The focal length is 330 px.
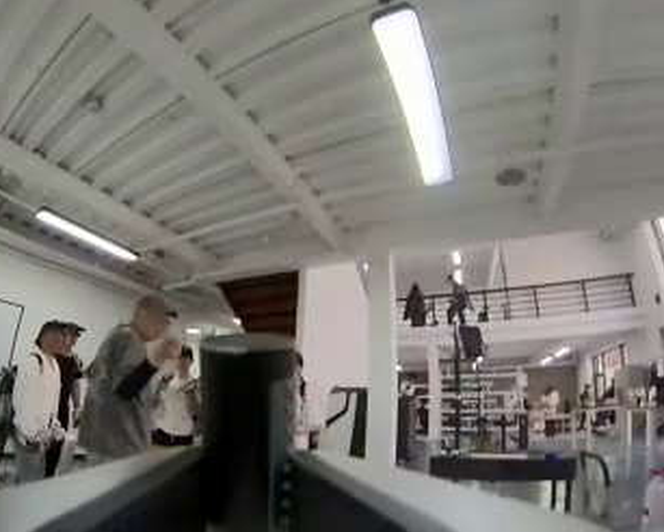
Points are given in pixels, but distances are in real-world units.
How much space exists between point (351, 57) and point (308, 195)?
124.3 centimetres

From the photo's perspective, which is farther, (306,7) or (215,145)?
(215,145)

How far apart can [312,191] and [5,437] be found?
3.08 m

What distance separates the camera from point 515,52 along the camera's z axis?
5.164 feet

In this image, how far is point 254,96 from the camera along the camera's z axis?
1.84 metres

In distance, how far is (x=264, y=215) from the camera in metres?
2.70

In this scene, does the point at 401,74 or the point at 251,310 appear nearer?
the point at 401,74

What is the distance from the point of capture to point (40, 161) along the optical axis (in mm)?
1960

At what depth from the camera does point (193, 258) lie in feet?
11.99

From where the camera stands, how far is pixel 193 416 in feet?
8.54

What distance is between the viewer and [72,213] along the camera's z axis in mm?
2782

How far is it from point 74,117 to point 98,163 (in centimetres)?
53.1

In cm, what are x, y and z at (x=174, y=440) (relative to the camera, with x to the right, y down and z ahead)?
(-135.9, 158.6, 245.1)

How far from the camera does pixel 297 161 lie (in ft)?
7.98

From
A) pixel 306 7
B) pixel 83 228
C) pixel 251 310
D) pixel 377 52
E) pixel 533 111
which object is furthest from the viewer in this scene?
pixel 251 310

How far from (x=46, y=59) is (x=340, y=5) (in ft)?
5.51

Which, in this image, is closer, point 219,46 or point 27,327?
point 219,46

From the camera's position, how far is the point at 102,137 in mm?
1946

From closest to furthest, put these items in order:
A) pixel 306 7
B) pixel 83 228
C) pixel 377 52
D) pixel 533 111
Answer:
pixel 306 7 → pixel 377 52 → pixel 533 111 → pixel 83 228

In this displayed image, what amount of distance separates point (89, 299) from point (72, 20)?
139.95 inches

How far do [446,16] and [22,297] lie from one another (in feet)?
15.14

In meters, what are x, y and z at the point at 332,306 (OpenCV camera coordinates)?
(0.009, 0.508, 4.178)

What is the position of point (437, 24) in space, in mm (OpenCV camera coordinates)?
(579, -1186, 1460)
